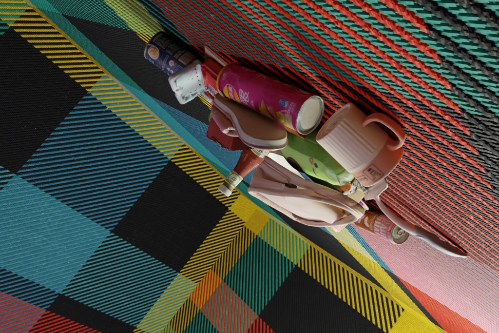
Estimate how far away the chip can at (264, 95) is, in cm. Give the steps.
Opposite edges: (216, 78), (321, 120)
Real span across the line of sight ~ 20.1 cm
Apparent span = sqrt((321 - 216)**2 + (120 - 78)**2) = 113 px
Focal length ~ 450 px
Depth = focal length * real span / apparent span = 450 * 20.1 / 113 = 80.0 cm
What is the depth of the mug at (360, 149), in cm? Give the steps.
Opposite edges: (334, 112), (394, 168)
Real span across the line of sight ~ 12.2 cm
Apparent span = sqrt((394 - 334)**2 + (168 - 112)**2) = 82 px
Depth = focal length * real span / apparent span = 450 * 12.2 / 82 = 67.0 cm
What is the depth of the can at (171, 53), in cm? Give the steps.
Opposite edges: (152, 37), (189, 64)
Real span across the line of sight ~ 10.6 cm
Apparent span = sqrt((189 - 152)**2 + (64 - 37)**2) = 46 px
Depth = focal length * real span / apparent span = 450 * 10.6 / 46 = 103.7 cm
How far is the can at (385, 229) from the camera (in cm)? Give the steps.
Opposite edges: (362, 217), (407, 238)
Real span across the line of sight ~ 12.2 cm
Apparent span = sqrt((407 - 362)**2 + (238 - 217)**2) = 50 px
Depth = focal length * real span / apparent span = 450 * 12.2 / 50 = 109.8 cm
